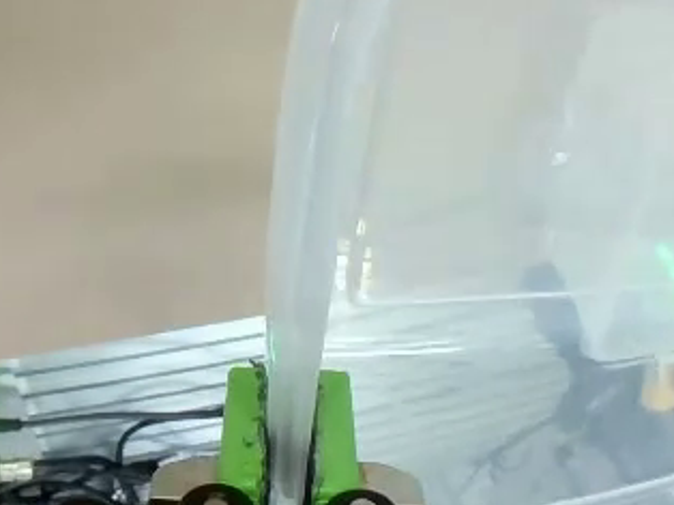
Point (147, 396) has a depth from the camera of 701 mm.
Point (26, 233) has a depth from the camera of 378 mm.
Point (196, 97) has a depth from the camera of 360 mm.
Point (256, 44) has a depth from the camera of 354 mm.
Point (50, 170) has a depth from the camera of 359 mm.
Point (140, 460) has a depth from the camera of 748 mm.
